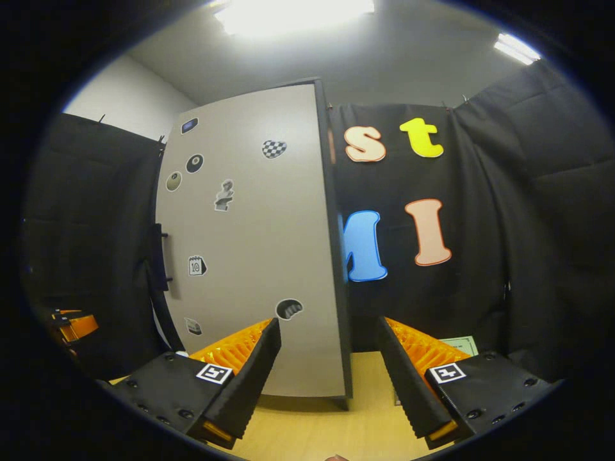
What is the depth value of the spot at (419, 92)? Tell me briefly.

The depth of the spot at (419, 92) is 85.7 cm.

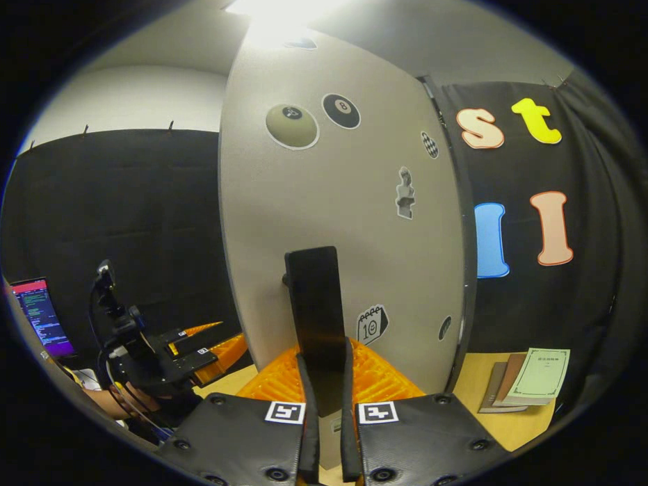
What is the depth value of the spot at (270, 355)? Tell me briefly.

The depth of the spot at (270, 355) is 11.2 cm.

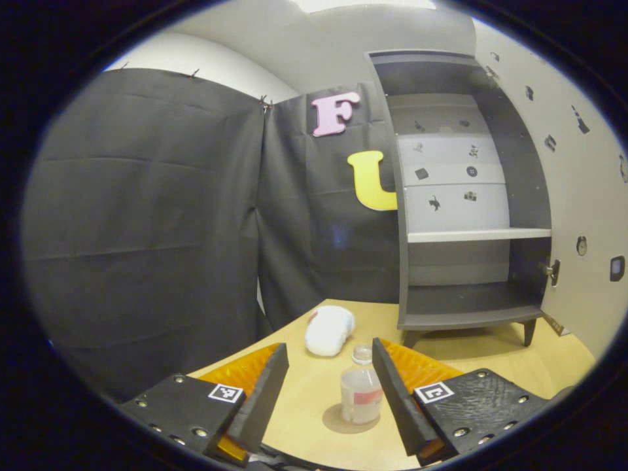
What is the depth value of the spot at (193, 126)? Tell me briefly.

The depth of the spot at (193, 126) is 79.7 cm.

